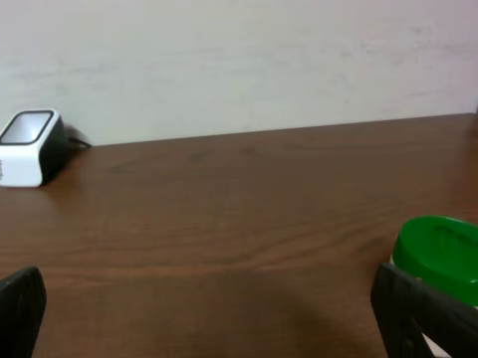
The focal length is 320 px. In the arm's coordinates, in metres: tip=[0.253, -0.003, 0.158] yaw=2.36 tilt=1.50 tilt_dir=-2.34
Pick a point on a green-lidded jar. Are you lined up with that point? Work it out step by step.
Green-lidded jar: at (449, 253)
Going straight down, the gripper lands: below the image
Offset right in the image ≈ 0.146 m
Offset up in the image ≈ 0.089 m
Image right, in the arm's axes = (cos(yaw), sin(yaw)) = (cos(2.36), sin(2.36)) = (-0.710, 0.704)
Image up, in the arm's axes = (-sin(yaw), cos(yaw)) = (-0.704, -0.710)
Move = offset right × image right + offset up × image up = 0.146 × (-0.710, 0.704) + 0.089 × (-0.704, -0.710) = (-0.166, 0.040) m
Target = tip + move = (0.253, -0.003) + (-0.166, 0.040) = (0.087, 0.037) m
Distance to move = √((-0.166)² + 0.040²) = 0.171 m
Lined up (within 0.02 m)? 0.171 ≥ 0.02, so no
